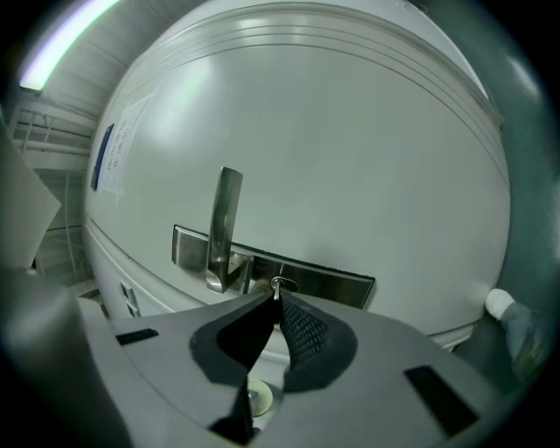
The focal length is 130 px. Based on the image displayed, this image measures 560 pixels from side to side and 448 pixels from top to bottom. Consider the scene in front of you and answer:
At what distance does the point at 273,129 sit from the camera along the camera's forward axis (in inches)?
6.62

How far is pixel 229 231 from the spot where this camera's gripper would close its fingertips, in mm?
69

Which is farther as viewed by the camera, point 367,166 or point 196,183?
point 196,183

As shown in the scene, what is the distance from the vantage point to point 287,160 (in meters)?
0.169

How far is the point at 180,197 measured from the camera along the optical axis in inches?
7.48

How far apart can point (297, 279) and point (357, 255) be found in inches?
3.51

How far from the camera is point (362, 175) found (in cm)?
16.0

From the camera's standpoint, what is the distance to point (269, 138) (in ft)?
0.556

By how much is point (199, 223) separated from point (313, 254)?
176mm

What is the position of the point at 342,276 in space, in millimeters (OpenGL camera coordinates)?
(86, -67, -167)

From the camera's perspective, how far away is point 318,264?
0.173 m

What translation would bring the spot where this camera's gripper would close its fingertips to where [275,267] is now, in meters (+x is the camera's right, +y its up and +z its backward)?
(0.001, 0.000, -0.065)

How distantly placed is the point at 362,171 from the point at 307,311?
7.30 inches

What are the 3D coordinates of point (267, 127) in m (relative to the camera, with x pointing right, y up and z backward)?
(-0.019, 0.149, -0.169)

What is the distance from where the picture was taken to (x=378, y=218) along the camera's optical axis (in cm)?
16.1

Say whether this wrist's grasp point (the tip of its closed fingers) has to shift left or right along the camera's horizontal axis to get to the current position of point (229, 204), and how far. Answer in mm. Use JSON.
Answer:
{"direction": "left", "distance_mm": 40}

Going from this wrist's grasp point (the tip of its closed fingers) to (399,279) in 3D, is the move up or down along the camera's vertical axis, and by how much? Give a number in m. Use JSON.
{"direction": "down", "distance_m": 0.031}

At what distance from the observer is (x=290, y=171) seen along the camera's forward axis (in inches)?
6.67

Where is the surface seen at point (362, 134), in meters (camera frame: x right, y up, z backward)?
(0.124, 0.140, -0.155)

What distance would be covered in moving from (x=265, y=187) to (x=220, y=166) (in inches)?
3.10

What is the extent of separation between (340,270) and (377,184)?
134 millimetres

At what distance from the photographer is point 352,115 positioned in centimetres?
15.4

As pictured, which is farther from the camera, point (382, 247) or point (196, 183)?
point (196, 183)

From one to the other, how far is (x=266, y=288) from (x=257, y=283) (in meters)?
0.014
